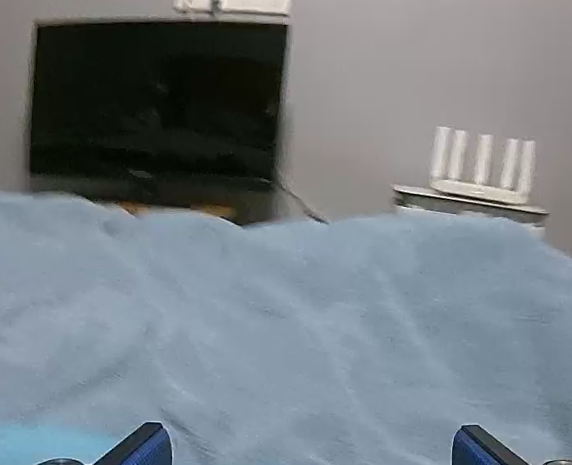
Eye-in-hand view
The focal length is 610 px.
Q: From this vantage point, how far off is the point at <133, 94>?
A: 179.7 centimeters or so.
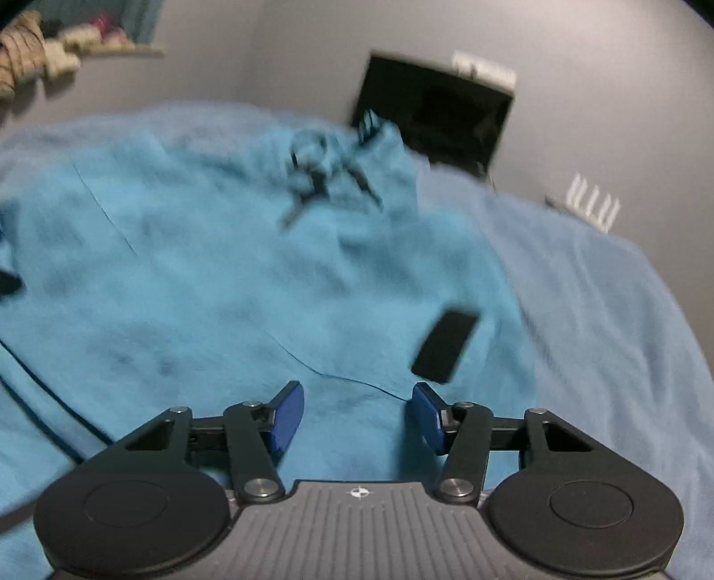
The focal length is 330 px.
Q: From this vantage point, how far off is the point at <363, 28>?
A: 158.8 centimeters or so.
